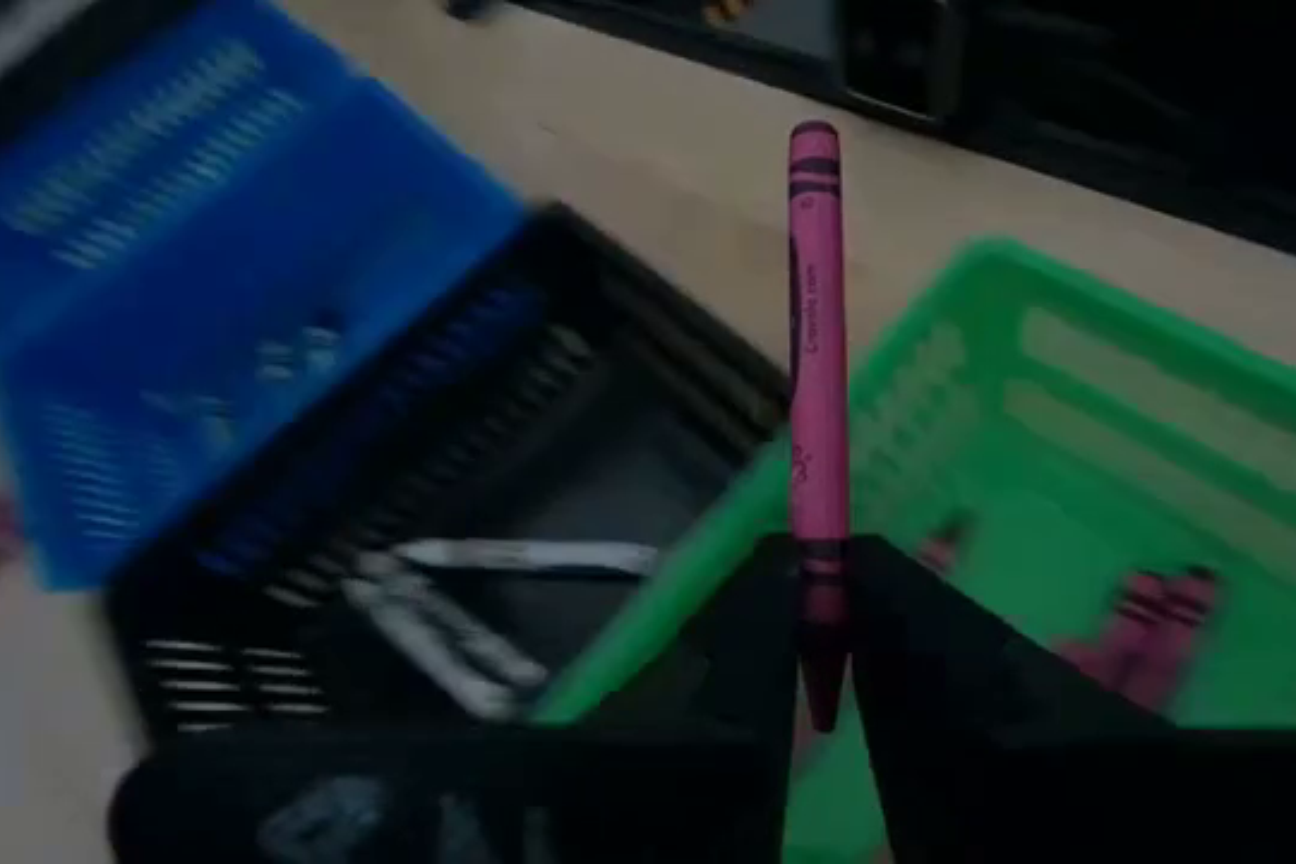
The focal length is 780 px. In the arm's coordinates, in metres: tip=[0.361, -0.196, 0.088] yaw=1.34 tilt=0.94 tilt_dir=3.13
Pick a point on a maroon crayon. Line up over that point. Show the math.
Maroon crayon: at (812, 421)
Where the gripper would land: (830, 573)
Error right in the picture ≈ 0.003 m
Error up in the picture ≈ 0.014 m
Picture right, in the arm's axes = (cos(yaw), sin(yaw)) = (cos(1.34), sin(1.34)) = (0.229, 0.973)
Picture up, in the arm's axes = (-sin(yaw), cos(yaw)) = (-0.973, 0.229)
Move = error right · picture right + error up · picture up = 0.003 · (0.229, 0.973) + 0.014 · (-0.973, 0.229) = (-0.013, 0.006) m
Target = tip + move = (0.361, -0.196) + (-0.013, 0.006) = (0.348, -0.190) m
Length of the move = √((-0.013)² + 0.006²) = 0.014 m
Lined up before the move (within 0.02 m)? 0.014 < 0.02, so yes
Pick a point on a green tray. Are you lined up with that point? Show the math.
Green tray: at (1234, 519)
Where the gripper would land: (830, 573)
Error right in the picture ≈ 0.076 m
Error up in the picture ≈ 0.033 m
Picture right, in the arm's axes = (cos(yaw), sin(yaw)) = (cos(1.34), sin(1.34)) = (0.229, 0.973)
Picture up, in the arm's axes = (-sin(yaw), cos(yaw)) = (-0.973, 0.229)
Move = error right · picture right + error up · picture up = 0.076 · (0.229, 0.973) + 0.033 · (-0.973, 0.229) = (-0.015, 0.082) m
Target = tip + move = (0.361, -0.196) + (-0.015, 0.082) = (0.346, -0.114) m
Length of the move = √((-0.015)² + 0.082²) = 0.083 m
Lined up (within 0.02 m)? 0.083 ≥ 0.02, so no
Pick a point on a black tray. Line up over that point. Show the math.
Black tray: at (301, 610)
Where the gripper would land: (830, 573)
Error right in the picture ≈ -0.170 m
Error up in the picture ≈ 0.036 m (as if seen from straight overhead; perspective puts the point's pixel below the landing spot)
Picture right, in the arm's axes = (cos(yaw), sin(yaw)) = (cos(1.34), sin(1.34)) = (0.229, 0.973)
Picture up, in the arm's axes = (-sin(yaw), cos(yaw)) = (-0.973, 0.229)
Move = error right · picture right + error up · picture up = -0.170 · (0.229, 0.973) + 0.036 · (-0.973, 0.229) = (-0.074, -0.157) m
Target = tip + move = (0.361, -0.196) + (-0.074, -0.157) = (0.287, -0.353) m
Length of the move = √((-0.074)² + (-0.157)²) = 0.174 m
Lined up before the move (within 0.02 m)? 0.174 ≥ 0.02, so no
